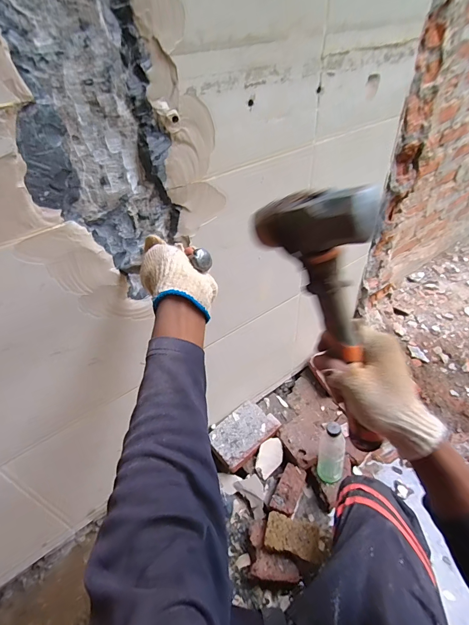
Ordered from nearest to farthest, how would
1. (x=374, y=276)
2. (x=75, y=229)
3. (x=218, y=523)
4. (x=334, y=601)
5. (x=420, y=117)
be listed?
(x=218, y=523) < (x=75, y=229) < (x=334, y=601) < (x=420, y=117) < (x=374, y=276)

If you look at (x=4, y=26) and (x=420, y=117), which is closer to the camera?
(x=4, y=26)

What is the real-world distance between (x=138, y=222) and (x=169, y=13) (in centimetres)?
23.2

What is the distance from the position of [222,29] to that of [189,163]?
151 millimetres

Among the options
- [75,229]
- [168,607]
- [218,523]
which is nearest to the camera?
[168,607]

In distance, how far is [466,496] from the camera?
0.995 feet

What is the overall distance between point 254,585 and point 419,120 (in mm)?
1029

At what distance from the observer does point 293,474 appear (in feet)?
2.509

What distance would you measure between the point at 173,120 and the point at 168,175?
67 mm

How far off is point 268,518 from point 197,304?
59.4 centimetres

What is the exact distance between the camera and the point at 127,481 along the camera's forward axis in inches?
10.32

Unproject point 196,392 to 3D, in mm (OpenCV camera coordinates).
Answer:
(-36, 76, 320)

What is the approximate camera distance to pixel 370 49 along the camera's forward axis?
538mm

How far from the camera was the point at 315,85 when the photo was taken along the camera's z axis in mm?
513

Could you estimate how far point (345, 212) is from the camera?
23.2cm

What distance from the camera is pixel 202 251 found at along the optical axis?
0.377 meters

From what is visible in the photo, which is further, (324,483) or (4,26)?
(324,483)

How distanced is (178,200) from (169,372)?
0.274 m

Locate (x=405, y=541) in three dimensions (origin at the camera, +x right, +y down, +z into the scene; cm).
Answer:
(27.0, 36.2, 53.1)

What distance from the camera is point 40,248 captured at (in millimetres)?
397

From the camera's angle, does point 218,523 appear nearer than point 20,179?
Yes

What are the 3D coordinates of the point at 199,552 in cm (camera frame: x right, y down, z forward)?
(-2.7, 18.7, 26.2)

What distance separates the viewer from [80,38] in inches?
13.10
